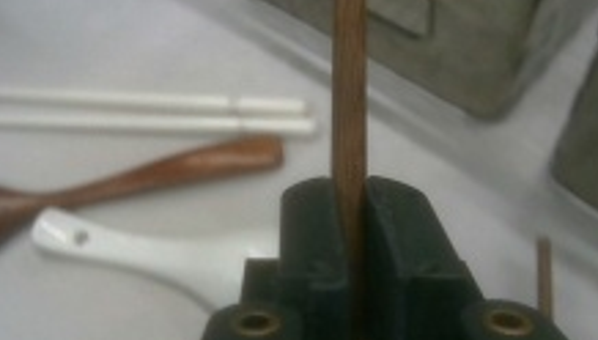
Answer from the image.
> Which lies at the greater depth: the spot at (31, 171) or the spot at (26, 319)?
The spot at (31, 171).
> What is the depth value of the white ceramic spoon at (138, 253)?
23.9 cm.
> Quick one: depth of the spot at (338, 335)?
7.0 cm.
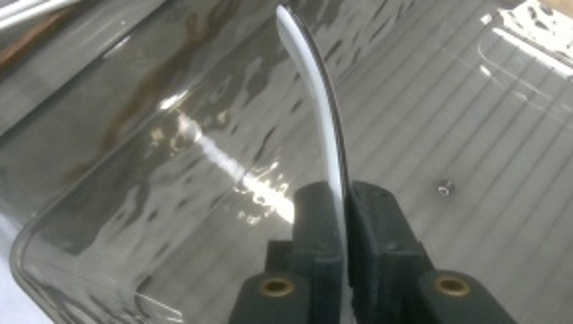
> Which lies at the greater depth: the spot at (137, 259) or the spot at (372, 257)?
The spot at (137, 259).
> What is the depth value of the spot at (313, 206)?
8.9 cm.
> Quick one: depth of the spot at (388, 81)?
22.2 cm.
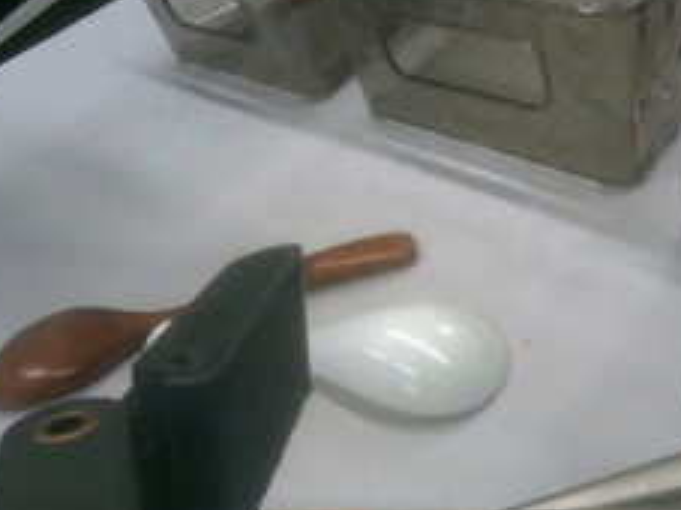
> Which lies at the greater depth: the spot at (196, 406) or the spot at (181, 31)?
The spot at (181, 31).
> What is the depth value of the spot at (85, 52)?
50.7 cm.
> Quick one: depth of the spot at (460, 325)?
22.8 cm.
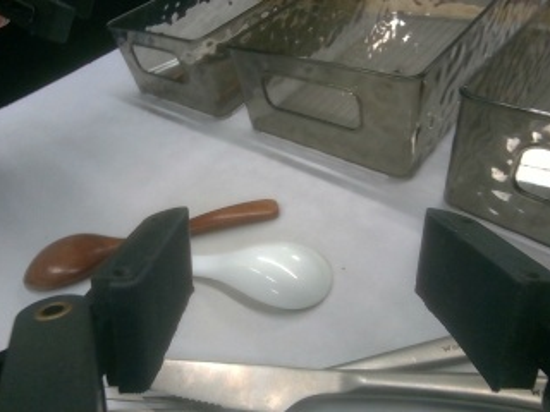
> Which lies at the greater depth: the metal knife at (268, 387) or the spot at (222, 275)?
The spot at (222, 275).
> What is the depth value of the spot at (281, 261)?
22.3 cm.
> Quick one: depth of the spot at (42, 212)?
30.8 cm.
